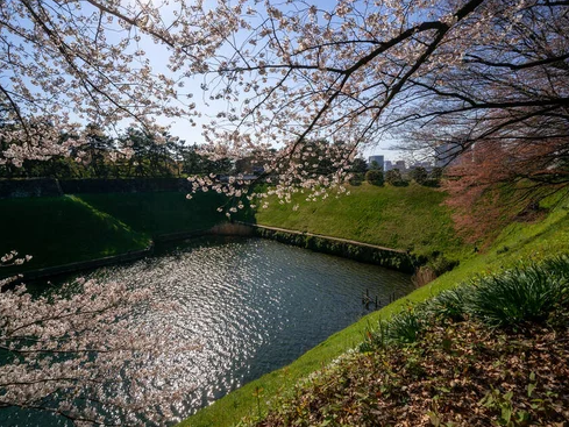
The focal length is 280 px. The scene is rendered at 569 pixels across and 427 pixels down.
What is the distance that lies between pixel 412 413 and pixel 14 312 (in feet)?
31.5

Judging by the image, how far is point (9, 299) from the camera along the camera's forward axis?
731 centimetres

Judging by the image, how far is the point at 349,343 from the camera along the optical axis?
7786mm

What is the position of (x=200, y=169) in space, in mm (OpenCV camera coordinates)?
(-14304, -7500, 46849)

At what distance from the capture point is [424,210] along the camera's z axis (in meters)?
23.1

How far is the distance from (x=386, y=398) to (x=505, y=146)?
9445mm

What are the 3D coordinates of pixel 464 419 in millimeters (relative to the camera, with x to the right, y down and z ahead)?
(1792, 2058, 2947)

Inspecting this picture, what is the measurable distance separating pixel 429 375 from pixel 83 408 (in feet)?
31.6

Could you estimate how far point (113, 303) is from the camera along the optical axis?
723 cm

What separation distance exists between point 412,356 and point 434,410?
104cm

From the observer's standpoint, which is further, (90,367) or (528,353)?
(90,367)

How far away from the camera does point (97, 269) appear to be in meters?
20.3

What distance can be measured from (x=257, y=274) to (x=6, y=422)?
1323cm

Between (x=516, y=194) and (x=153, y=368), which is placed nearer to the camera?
(x=153, y=368)

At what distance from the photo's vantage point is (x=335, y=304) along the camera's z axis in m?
14.6

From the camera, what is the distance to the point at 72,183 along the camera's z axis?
29.8 metres

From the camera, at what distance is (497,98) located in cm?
669

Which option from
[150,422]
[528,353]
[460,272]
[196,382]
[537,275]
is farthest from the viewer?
[460,272]

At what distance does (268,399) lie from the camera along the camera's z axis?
18.5ft

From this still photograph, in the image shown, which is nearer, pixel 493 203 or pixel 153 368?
pixel 153 368

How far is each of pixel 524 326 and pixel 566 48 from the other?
19.3 ft

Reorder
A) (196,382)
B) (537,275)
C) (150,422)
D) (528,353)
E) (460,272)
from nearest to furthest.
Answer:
(528,353) < (537,275) < (150,422) < (196,382) < (460,272)

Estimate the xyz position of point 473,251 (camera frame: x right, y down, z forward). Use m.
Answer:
(11.11, 2.26, 17.34)
